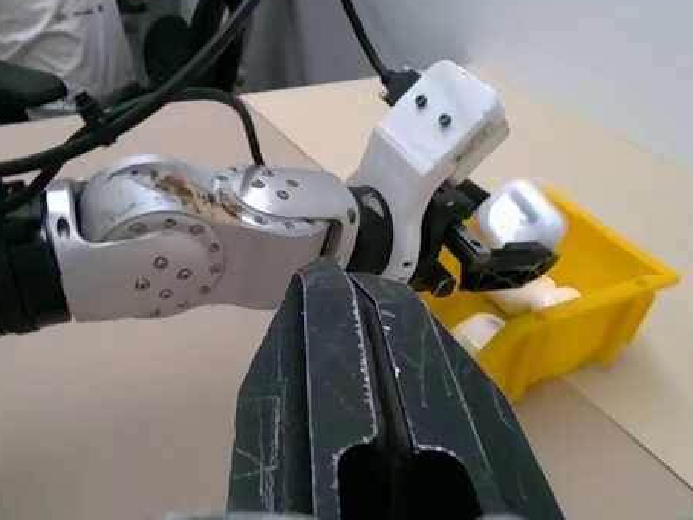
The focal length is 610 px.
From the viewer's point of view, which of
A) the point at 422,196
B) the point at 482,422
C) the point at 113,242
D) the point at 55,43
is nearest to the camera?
the point at 482,422

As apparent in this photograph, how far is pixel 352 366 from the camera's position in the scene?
6.6 cm

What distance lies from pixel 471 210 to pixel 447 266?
5.9 cm

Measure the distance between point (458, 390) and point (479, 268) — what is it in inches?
9.87

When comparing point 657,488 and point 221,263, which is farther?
point 657,488

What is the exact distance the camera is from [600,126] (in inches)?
30.39

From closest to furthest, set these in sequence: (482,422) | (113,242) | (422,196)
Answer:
(482,422) < (113,242) < (422,196)

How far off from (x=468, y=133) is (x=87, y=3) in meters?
1.140

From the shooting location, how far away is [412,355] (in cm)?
7.0

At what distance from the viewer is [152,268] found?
23.4 centimetres

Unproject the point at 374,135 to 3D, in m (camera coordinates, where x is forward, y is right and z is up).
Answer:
(0.293, 0.013, 0.060)

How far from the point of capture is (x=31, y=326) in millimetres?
235

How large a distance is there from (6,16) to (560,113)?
0.982 metres

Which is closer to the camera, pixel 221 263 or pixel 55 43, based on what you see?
pixel 221 263

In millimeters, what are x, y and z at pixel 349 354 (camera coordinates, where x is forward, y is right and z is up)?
(68, 0, -10)

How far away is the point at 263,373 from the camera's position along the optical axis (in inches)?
2.73

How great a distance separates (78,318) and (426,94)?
0.592 feet

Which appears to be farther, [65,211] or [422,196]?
[422,196]

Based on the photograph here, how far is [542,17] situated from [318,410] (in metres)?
0.843

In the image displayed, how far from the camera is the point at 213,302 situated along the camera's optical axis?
0.260 meters

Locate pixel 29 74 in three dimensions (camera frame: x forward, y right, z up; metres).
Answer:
(0.822, -0.449, 0.265)

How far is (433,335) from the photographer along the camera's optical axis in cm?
7.4

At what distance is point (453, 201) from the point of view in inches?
11.68
